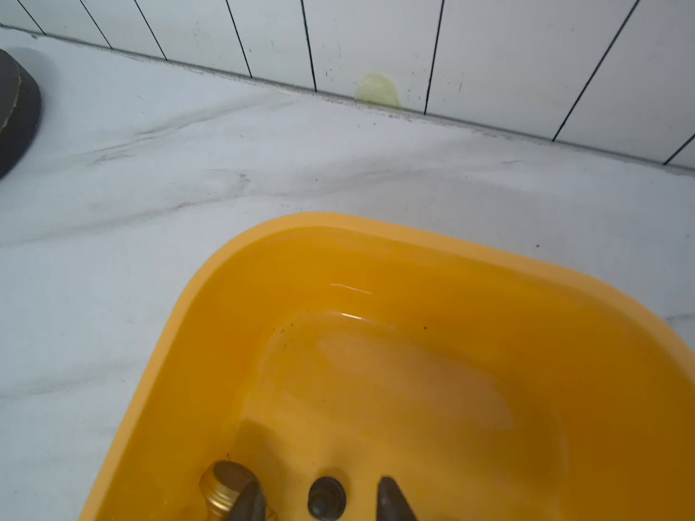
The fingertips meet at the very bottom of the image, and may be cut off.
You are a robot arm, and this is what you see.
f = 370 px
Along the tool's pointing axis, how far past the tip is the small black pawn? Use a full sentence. Only counting the approach direction, the small black pawn is forward of the fingertip plane by 3.6 centimetres.
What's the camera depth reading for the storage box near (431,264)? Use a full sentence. The picture puts the storage box at a depth of 12.9 centimetres.
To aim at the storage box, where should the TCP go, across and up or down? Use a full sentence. For a straight-on approach to the storage box, shift the end effector 3.9 centimetres right and 3.8 centimetres up.
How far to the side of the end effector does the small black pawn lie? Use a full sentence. For the fingers to line up with the small black pawn, the hand should shift 0.3 centimetres right.
